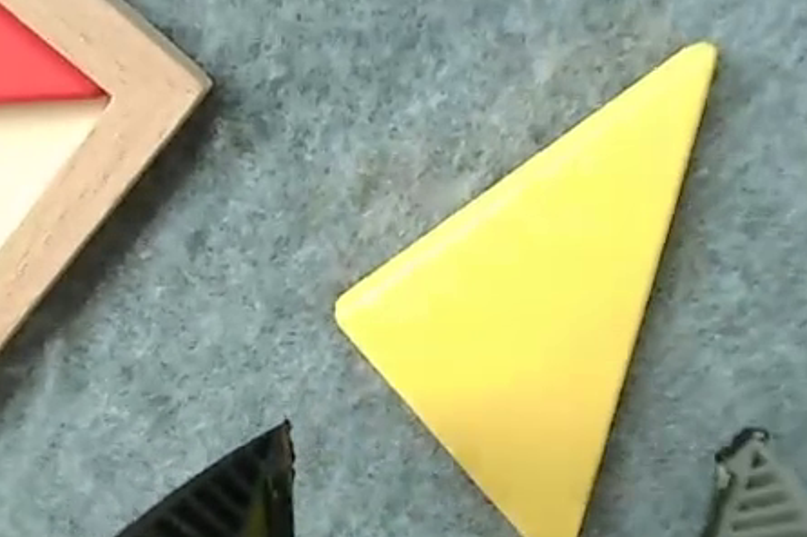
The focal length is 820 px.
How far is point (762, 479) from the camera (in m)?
0.10
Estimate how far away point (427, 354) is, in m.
0.13
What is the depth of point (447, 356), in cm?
13.4
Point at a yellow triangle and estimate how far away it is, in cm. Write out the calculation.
Location: (501, 325)
Opposite edges: (412, 244), (642, 312)
Span in the image = √((642 - 412)² + (312 - 244)²) = 240 px
True span ≈ 3.8 cm
Distance = focal length · true span / span in the image = 820 · 3.8 / 240 = 13.0 cm
